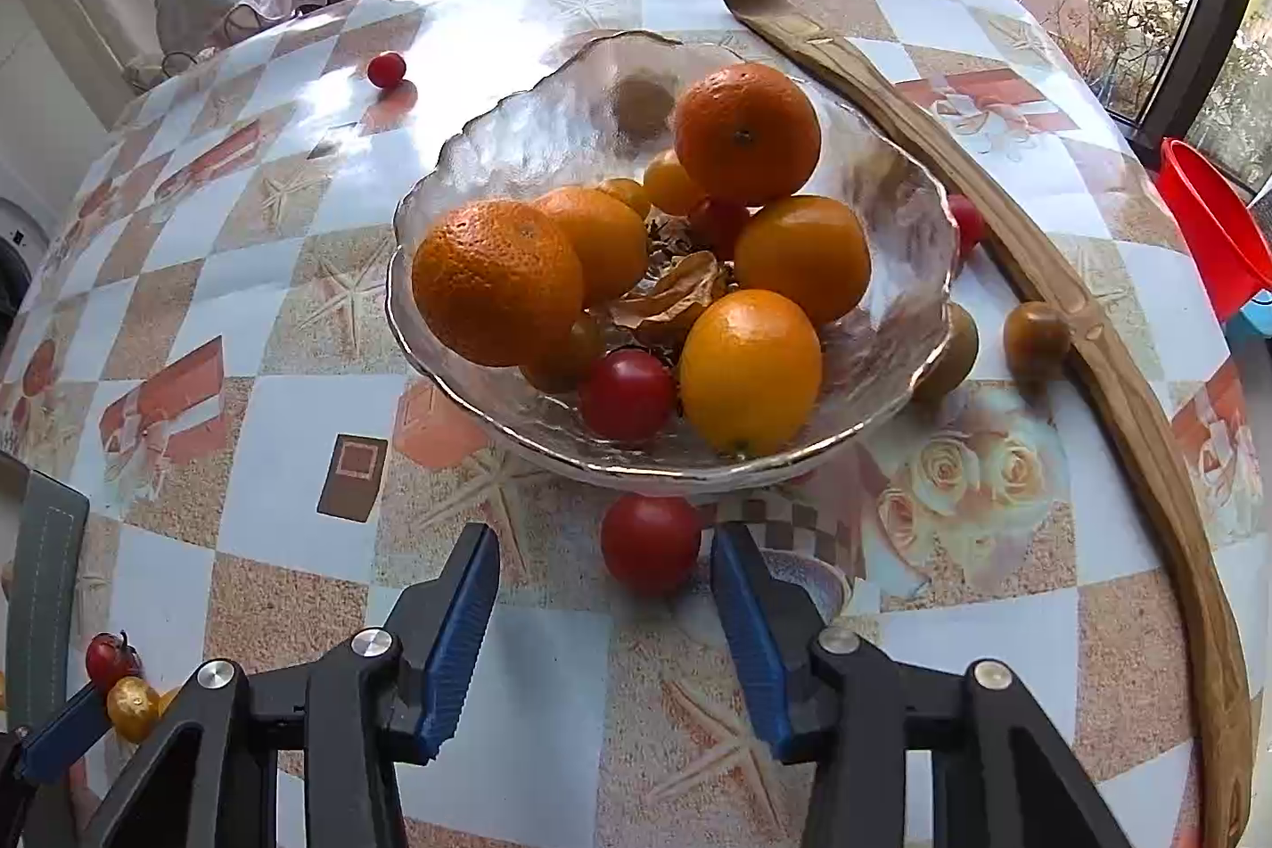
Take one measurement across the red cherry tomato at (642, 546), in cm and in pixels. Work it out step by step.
True size ~ 2.2 cm
Edge pixels: (600, 544), (700, 549)
Size in pixels = sqrt((700 - 600)**2 + (549 - 544)**2) = 100 px
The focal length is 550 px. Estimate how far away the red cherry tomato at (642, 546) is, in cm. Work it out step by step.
Distance from the camera = focal length * true size / size in pixels = 550 * 2.2 / 100 = 12.1 cm
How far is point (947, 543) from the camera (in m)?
0.118
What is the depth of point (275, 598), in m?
0.136
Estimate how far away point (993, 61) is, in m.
0.191
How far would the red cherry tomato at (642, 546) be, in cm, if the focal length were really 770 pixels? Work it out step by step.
Distance from the camera = focal length * true size / size in pixels = 770 * 2.2 / 100 = 16.9 cm
